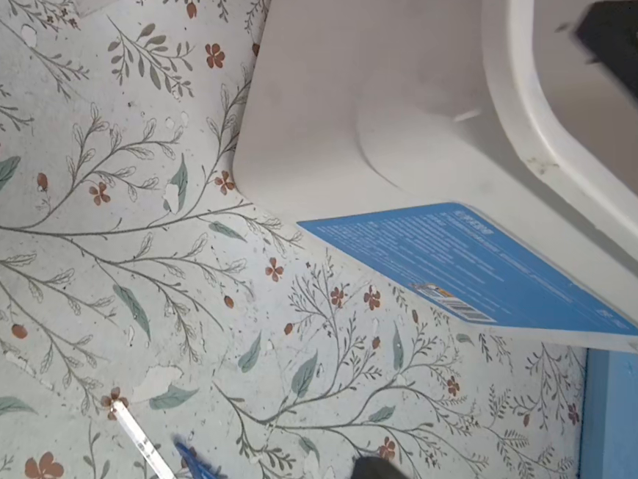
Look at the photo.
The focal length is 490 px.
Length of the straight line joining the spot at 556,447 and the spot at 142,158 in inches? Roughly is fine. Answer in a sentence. From the spot at 556,447 to the spot at 142,158 it is 18 inches.
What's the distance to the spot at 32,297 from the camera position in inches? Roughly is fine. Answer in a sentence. The camera depth at the spot at 32,297 is 8 inches.
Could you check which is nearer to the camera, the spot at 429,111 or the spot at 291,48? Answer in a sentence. Of the two, the spot at 429,111 and the spot at 291,48, the one nearest the camera is the spot at 429,111.
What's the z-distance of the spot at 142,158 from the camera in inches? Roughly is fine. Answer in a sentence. The spot at 142,158 is at a depth of 11 inches.
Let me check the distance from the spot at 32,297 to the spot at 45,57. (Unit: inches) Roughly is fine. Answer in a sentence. Going straight from the spot at 32,297 to the spot at 45,57 covers 5 inches.
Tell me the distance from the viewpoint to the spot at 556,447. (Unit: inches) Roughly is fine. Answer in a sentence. The spot at 556,447 lies at roughly 22 inches from the camera.
